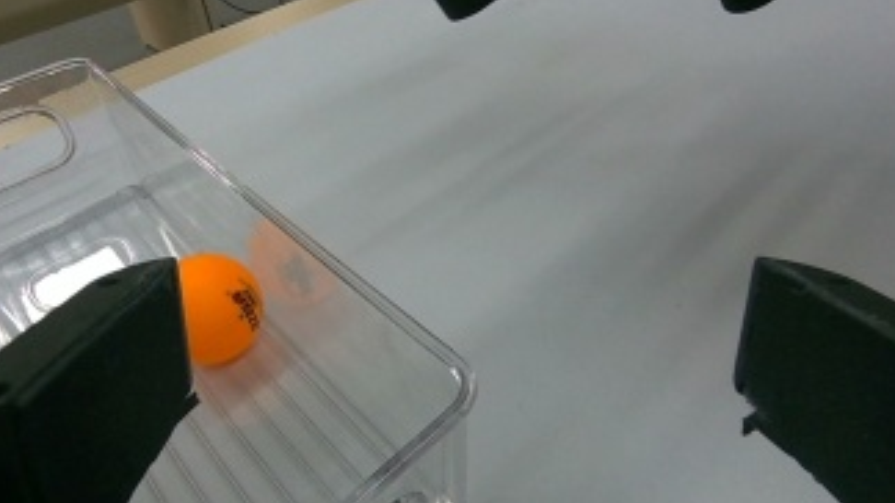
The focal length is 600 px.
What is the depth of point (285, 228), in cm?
17.6
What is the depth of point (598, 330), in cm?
23.5
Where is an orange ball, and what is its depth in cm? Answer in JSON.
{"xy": [219, 308], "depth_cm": 21.0}
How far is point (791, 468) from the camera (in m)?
0.190
